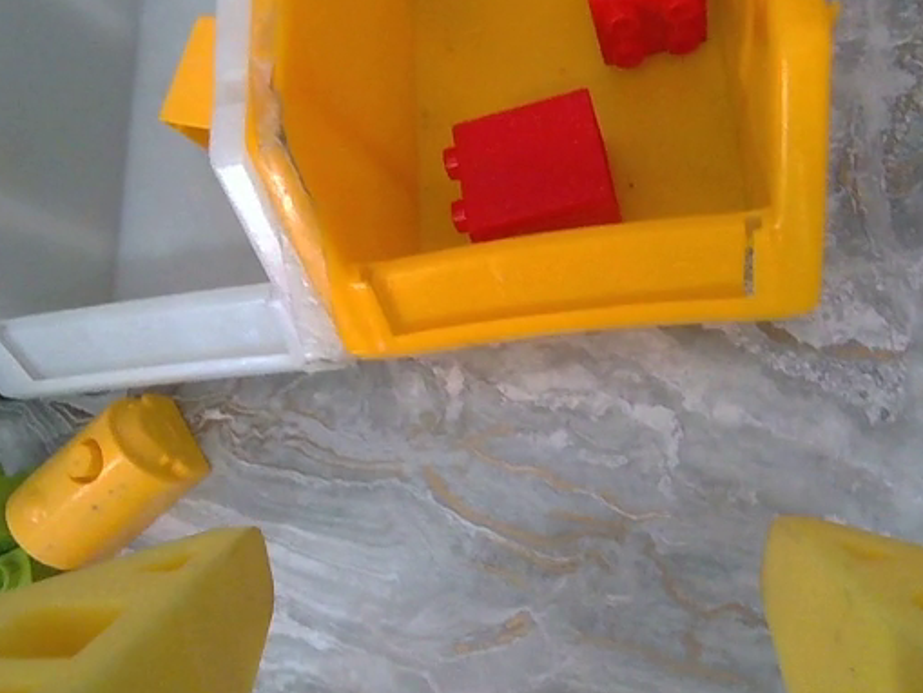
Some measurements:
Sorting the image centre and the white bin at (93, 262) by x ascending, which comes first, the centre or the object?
The object.
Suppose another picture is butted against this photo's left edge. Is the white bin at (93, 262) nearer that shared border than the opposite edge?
Yes.
